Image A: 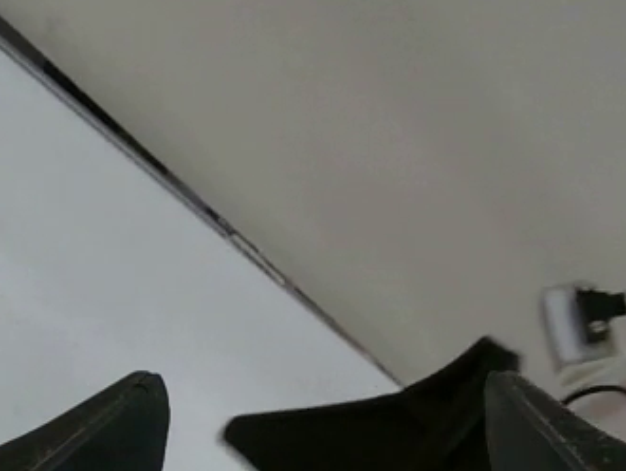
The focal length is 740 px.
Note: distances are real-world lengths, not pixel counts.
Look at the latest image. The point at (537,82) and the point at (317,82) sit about 20.8cm from each other.
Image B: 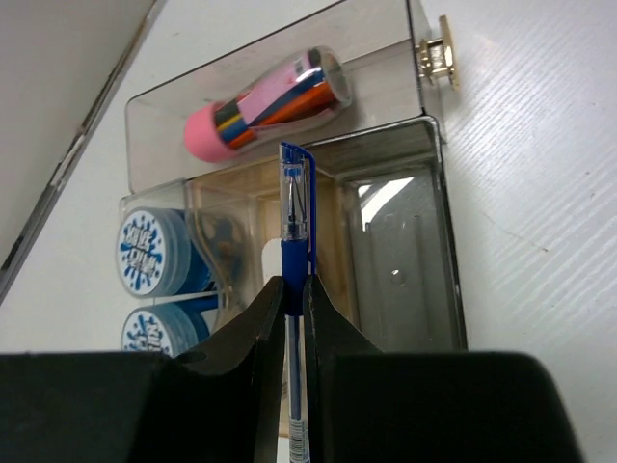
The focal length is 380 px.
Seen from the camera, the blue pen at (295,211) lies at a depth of 13.6cm.
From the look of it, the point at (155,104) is 28.7cm from the camera.
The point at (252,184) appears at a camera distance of 27.0cm.
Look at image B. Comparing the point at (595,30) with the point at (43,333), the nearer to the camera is the point at (595,30).
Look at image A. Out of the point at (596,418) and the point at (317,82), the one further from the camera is the point at (596,418).
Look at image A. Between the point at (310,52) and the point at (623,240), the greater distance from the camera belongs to the point at (623,240).
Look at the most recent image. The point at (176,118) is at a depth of 29.3cm.
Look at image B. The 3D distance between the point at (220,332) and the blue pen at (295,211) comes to 5.7cm.
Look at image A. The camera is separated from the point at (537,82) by 70.6cm.
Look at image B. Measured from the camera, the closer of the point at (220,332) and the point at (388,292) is the point at (220,332).
